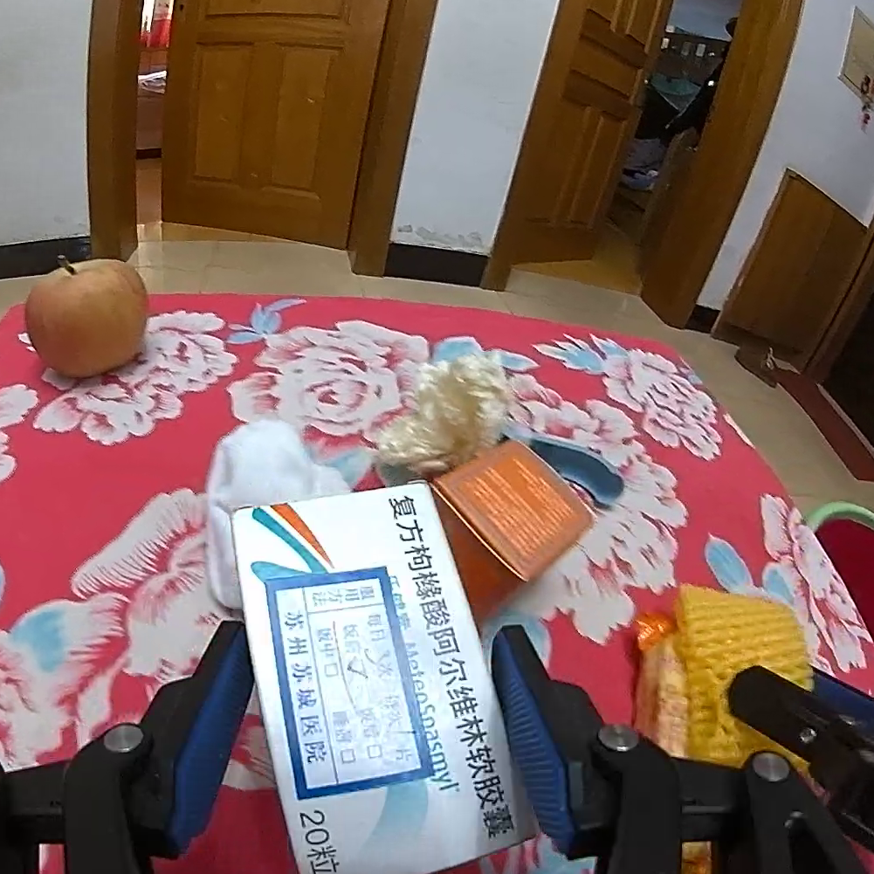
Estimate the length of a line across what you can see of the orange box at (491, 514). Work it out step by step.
True span ≈ 4.4 cm
Edges: (454, 469), (540, 573)
Span in pixels = √((540 − 454)² + (573 − 469)²) = 135 px
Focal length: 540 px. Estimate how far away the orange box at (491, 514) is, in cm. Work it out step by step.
Distance = focal length × true span / span in pixels = 540 × 4.4 / 135 = 17.6 cm
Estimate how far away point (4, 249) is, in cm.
134.1
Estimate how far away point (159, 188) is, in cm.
207.4
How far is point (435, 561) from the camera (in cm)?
12.2
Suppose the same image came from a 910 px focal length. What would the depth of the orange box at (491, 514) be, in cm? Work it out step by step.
Distance = focal length × true span / span in pixels = 910 × 4.4 / 135 = 29.7 cm
